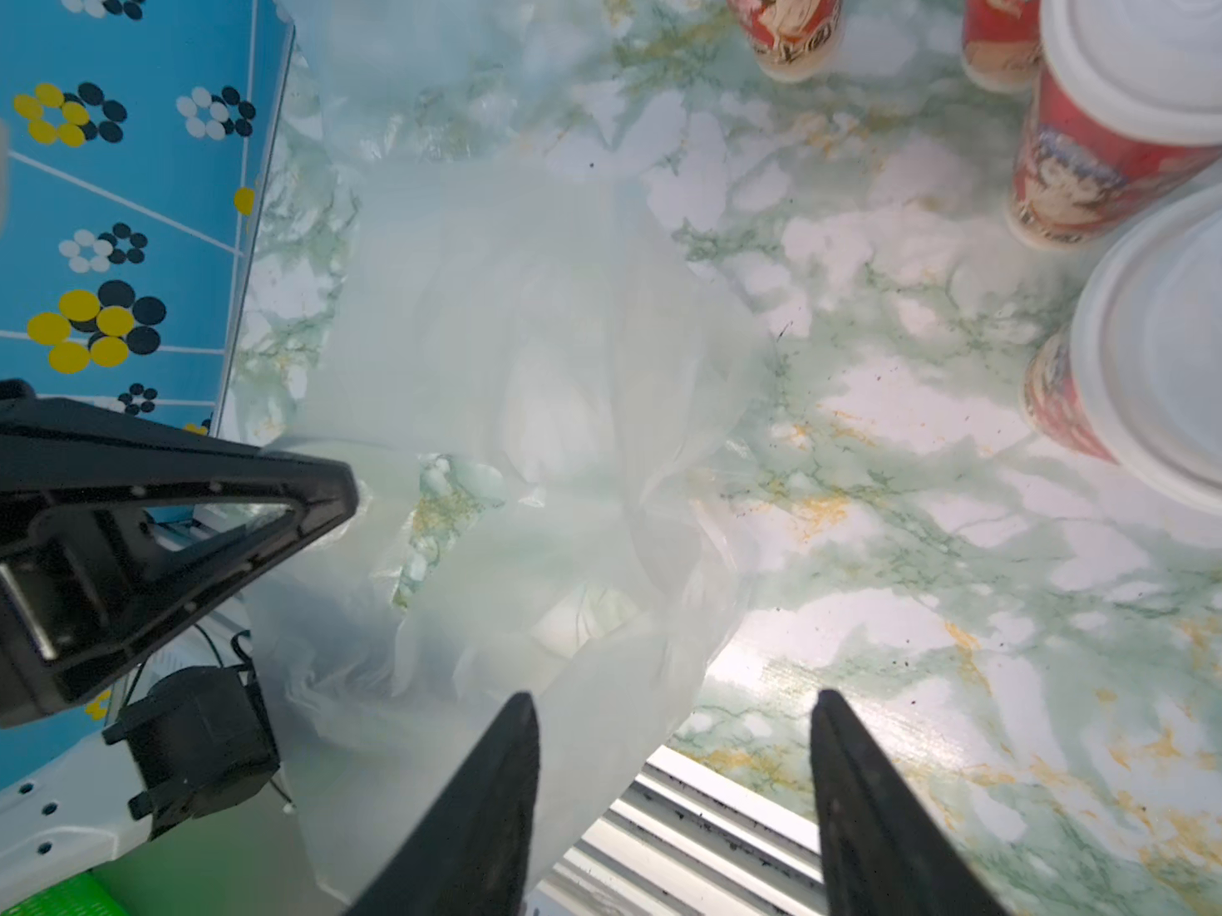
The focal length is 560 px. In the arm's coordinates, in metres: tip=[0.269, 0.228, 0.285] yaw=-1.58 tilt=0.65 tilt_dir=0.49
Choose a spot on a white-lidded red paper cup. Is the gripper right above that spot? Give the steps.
White-lidded red paper cup: pixel (1221, 27)
Where the gripper would land: (807, 535)
Gap right in the image ≈ 0.130 m
Gap up in the image ≈ 0.154 m
Image right, in the arm's axes = (cos(yaw), sin(yaw)) = (cos(-1.58), sin(-1.58)) = (-0.009, -1.000)
Image up, in the arm's axes = (-sin(yaw), cos(yaw)) = (1.000, -0.009)
Move = gap right × image right + gap up × image up = 0.130 × (-0.009, -1.000) + 0.154 × (1.000, -0.009) = (0.153, -0.131) m
New position = tip + move = (0.269, 0.228) + (0.153, -0.131) = (0.422, 0.097) m
Distance to move = √(0.153² + (-0.131)²) = 0.201 m
Lined up (within 0.02 m)? 0.201 ≥ 0.02, so no
